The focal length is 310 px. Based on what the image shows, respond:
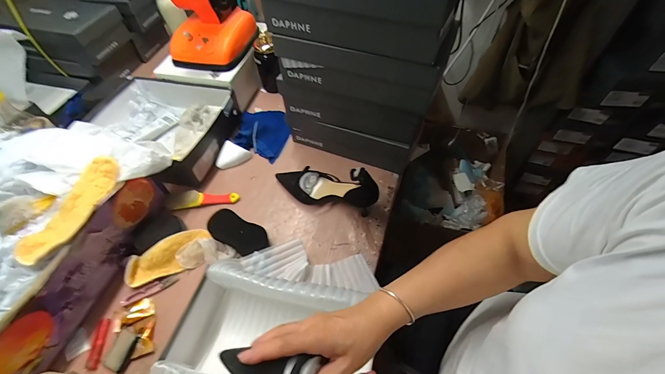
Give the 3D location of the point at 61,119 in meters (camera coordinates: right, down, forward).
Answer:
(-0.714, -0.178, 0.808)

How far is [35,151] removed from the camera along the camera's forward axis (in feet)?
1.78

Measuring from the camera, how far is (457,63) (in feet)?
3.06

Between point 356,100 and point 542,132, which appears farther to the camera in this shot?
point 542,132

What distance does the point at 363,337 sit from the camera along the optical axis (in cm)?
32.8

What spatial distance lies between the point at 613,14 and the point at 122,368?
134.0cm

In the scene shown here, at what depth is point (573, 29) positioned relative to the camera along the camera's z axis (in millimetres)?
803

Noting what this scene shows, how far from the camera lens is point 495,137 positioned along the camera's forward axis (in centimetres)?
114.4

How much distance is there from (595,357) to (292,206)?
1.798 feet

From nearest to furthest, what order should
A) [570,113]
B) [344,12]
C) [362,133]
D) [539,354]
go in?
[539,354]
[344,12]
[362,133]
[570,113]

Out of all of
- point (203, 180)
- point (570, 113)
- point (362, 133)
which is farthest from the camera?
point (570, 113)

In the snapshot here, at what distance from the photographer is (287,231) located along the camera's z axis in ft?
2.12

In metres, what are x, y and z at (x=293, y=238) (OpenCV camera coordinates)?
(-0.079, 0.105, 0.622)

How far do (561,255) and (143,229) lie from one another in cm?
68.1

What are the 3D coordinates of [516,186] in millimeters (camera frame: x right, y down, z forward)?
(794, -3, 1317)

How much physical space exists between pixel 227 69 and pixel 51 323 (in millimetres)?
632

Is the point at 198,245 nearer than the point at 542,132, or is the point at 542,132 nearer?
the point at 198,245

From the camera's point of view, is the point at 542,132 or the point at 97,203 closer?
the point at 97,203

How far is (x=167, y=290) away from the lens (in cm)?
58.1

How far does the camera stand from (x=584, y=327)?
0.704 ft

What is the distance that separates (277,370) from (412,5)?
48.2 centimetres

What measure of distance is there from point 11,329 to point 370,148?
66.5 cm

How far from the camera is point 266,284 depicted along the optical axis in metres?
0.47
